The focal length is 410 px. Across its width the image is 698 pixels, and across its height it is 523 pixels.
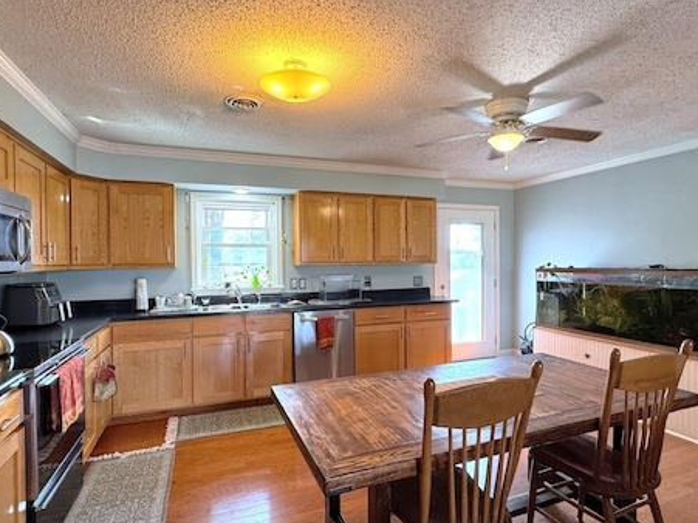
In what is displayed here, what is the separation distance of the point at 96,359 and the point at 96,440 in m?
0.62

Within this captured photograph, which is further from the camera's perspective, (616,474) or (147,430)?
(147,430)

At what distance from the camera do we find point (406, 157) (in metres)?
4.15

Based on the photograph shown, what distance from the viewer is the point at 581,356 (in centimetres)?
384

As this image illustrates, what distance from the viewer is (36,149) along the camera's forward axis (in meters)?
2.66

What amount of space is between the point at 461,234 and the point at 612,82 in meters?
3.05

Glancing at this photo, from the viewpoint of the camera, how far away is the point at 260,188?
4124 millimetres

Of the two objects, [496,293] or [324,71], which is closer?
[324,71]

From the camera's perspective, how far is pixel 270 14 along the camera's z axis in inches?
67.9

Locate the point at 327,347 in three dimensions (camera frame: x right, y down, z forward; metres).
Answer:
(-0.21, 0.83, 3.97)

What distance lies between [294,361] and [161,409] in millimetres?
1203

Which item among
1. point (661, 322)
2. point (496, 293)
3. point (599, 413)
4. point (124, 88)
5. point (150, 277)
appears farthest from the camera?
point (496, 293)

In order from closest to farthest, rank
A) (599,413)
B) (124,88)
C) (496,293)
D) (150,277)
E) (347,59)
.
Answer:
1. (599,413)
2. (347,59)
3. (124,88)
4. (150,277)
5. (496,293)

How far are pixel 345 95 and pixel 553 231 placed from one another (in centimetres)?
352

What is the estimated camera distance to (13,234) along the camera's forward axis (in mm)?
2196

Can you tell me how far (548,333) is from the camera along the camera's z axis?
421 centimetres

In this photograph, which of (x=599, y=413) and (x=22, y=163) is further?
(x=22, y=163)

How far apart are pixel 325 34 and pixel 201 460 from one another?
2.75m

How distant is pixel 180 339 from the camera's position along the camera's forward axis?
357 centimetres

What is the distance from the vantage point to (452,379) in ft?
6.83

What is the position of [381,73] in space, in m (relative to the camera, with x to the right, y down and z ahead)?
(0.18, -1.03, 2.27)

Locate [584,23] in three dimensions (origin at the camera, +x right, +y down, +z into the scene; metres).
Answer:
(1.02, -1.03, 1.79)

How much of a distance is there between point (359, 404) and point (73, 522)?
170cm
